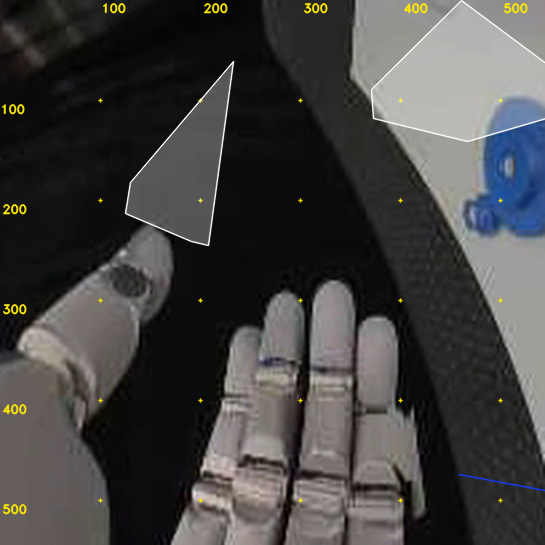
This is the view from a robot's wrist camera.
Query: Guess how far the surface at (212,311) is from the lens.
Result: The surface at (212,311) sits about 0.727 m away.
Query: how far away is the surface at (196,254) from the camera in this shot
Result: Around 0.799 m.
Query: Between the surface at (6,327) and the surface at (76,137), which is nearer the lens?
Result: I'd say the surface at (6,327).
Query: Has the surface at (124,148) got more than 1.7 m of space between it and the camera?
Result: No
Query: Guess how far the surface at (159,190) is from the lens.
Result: About 0.907 m from the camera.
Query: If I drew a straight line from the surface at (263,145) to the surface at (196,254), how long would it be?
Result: Close to 0.333 m.
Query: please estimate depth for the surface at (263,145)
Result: I'd say 0.983 m.
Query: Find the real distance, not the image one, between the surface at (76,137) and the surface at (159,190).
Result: Approximately 0.423 m.
